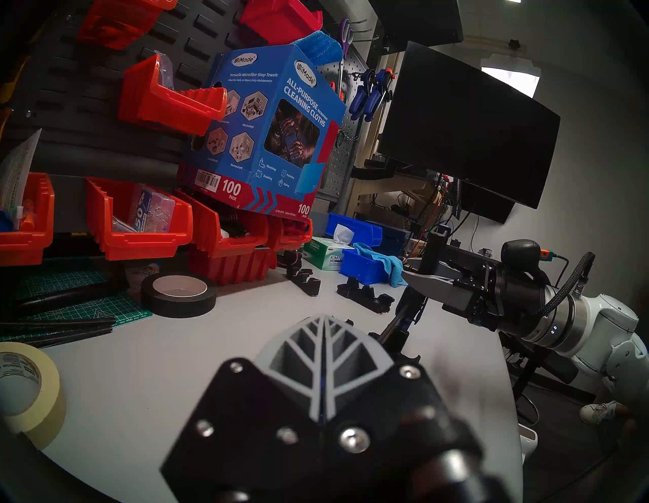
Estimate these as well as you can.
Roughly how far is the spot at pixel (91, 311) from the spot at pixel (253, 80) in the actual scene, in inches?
15.0 in
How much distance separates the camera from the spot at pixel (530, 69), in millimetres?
857 mm
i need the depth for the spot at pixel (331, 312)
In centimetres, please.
46.8 cm
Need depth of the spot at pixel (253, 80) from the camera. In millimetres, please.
322 mm
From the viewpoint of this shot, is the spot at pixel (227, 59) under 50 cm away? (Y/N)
Y
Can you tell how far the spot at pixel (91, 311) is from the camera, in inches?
10.4 in
